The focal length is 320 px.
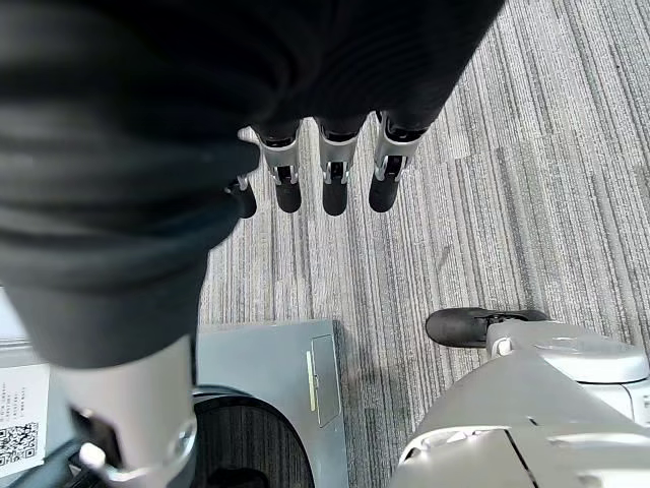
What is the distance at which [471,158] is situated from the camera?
0.593 meters

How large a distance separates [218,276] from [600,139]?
797mm

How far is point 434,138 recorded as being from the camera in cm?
61.7

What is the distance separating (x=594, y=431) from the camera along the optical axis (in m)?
0.097

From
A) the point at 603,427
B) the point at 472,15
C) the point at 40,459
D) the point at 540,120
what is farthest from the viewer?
the point at 540,120

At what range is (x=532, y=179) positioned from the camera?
1.836ft

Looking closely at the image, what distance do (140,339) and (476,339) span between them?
541 mm

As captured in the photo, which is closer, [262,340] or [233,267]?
[262,340]

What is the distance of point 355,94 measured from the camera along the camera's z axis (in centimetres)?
7.9

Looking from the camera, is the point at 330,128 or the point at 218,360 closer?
the point at 330,128

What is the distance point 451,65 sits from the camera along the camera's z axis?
0.246 feet

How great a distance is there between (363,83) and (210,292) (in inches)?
30.73

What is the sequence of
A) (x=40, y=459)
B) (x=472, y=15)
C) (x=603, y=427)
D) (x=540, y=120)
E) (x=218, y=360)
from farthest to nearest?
(x=540, y=120)
(x=218, y=360)
(x=40, y=459)
(x=603, y=427)
(x=472, y=15)

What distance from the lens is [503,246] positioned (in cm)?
56.4

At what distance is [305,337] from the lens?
52.8 cm

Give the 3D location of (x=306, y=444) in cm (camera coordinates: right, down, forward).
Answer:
(-0.6, 28.8, 50.0)

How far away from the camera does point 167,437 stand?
72 millimetres

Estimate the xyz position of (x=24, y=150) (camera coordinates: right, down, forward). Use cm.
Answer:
(-3.7, -1.4, 4.2)

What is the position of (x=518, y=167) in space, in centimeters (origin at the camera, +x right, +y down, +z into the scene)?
(36.8, -16.2, 56.8)

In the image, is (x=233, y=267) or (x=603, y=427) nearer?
(x=603, y=427)

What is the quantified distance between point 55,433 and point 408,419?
533 millimetres

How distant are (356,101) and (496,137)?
627 millimetres

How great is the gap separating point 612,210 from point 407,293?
0.352m
